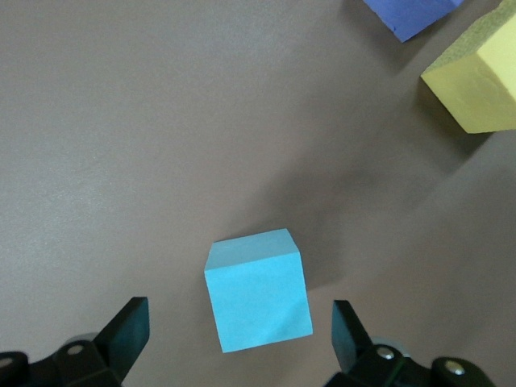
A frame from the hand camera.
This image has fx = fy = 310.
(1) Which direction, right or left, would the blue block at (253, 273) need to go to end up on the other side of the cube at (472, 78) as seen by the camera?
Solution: right
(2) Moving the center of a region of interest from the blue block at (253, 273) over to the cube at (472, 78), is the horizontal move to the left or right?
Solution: right
